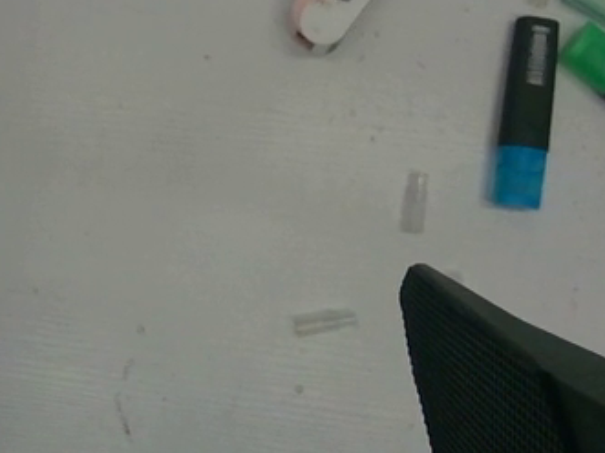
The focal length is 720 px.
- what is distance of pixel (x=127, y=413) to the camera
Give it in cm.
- 38.8 cm from the camera.
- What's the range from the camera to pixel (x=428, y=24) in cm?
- The camera is 40.4 cm from pixel (x=428, y=24).
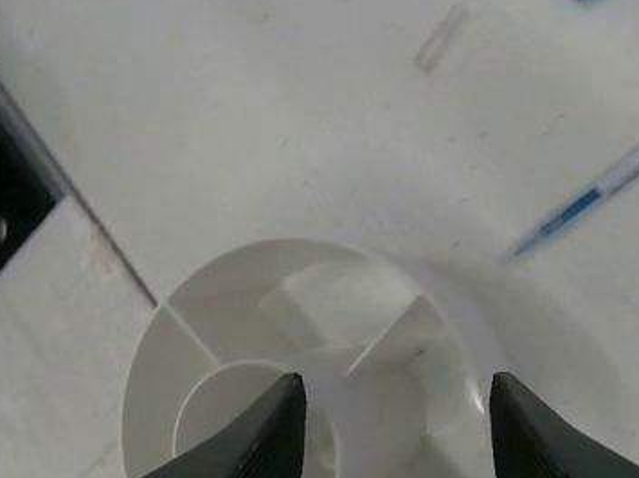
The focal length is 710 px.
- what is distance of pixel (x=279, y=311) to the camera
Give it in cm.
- 32.7 cm from the camera.
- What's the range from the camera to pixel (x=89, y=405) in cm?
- The camera is 40.4 cm from pixel (x=89, y=405).
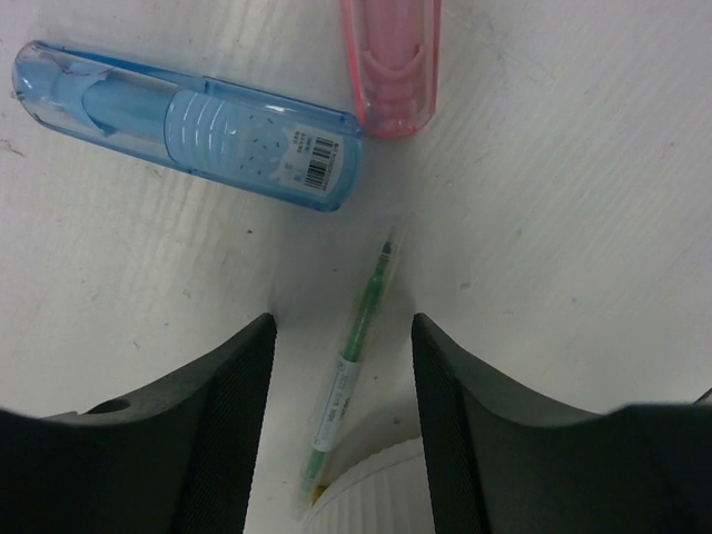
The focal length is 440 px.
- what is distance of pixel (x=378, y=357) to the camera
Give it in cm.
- 16.3 cm from the camera.
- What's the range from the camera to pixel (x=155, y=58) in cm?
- The camera is 10.9 cm from pixel (x=155, y=58).
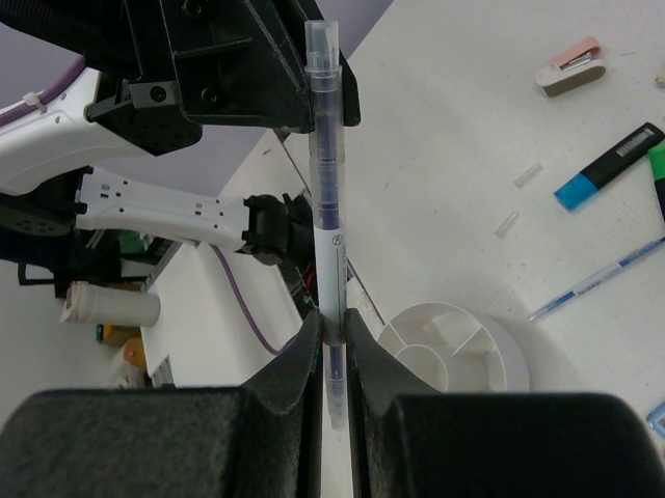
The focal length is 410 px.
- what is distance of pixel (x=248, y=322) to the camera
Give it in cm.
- 74.4 cm from the camera.
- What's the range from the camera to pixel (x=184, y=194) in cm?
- The camera is 50.9 cm from pixel (x=184, y=194).
